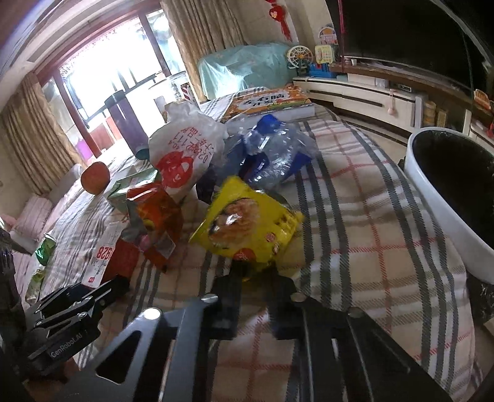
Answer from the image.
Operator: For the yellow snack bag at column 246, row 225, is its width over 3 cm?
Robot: Yes.
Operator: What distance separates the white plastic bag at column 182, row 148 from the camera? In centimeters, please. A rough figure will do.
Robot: 14
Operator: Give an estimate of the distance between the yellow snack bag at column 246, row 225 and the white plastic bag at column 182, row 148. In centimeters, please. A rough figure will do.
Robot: 9
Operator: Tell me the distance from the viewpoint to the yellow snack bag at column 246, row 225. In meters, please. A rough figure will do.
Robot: 0.10
